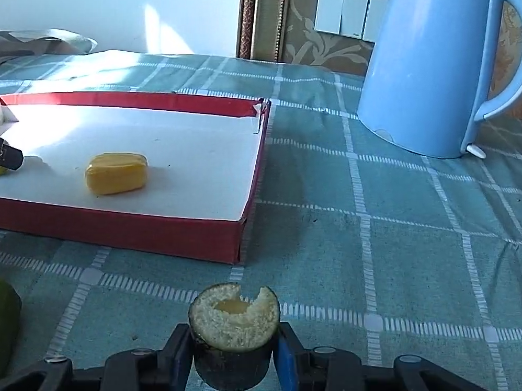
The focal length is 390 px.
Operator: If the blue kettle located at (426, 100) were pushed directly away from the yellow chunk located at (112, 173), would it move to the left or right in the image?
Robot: right
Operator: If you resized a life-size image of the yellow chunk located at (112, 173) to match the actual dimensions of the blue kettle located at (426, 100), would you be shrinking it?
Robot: no
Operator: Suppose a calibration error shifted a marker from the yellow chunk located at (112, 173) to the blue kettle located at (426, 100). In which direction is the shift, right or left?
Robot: right
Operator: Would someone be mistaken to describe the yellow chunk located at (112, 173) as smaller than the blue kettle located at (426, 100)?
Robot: no
